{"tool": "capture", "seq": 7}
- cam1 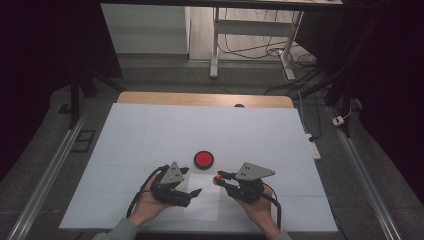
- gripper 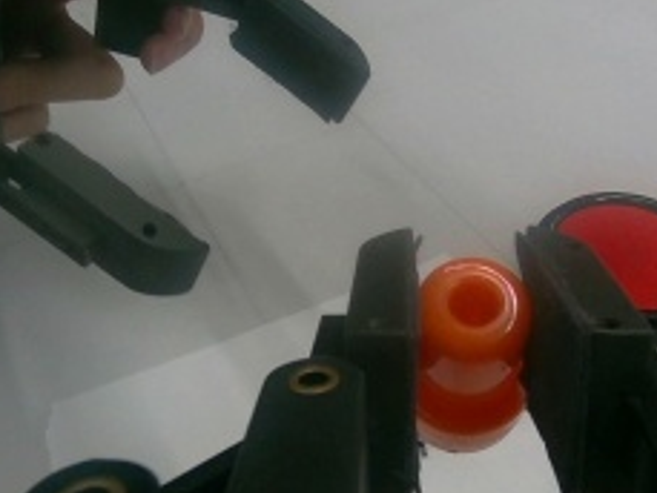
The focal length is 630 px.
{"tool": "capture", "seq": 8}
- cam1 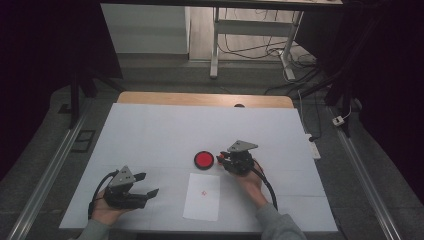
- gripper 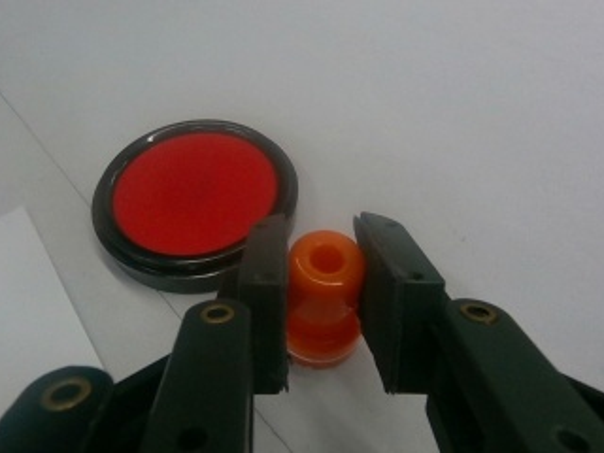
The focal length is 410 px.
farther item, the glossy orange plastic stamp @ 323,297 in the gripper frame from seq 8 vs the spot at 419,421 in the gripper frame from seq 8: the spot at 419,421 in the gripper frame from seq 8
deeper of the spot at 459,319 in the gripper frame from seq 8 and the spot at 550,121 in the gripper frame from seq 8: the spot at 550,121 in the gripper frame from seq 8
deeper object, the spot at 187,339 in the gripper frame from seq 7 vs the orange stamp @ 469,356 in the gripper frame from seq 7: the spot at 187,339 in the gripper frame from seq 7
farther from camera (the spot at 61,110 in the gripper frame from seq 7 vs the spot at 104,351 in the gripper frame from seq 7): the spot at 61,110 in the gripper frame from seq 7
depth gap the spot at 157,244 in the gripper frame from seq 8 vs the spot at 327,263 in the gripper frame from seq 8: 3.8 cm
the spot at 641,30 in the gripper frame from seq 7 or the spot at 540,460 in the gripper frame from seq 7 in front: the spot at 540,460 in the gripper frame from seq 7
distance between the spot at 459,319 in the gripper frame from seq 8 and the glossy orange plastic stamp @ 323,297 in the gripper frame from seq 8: 2.7 cm
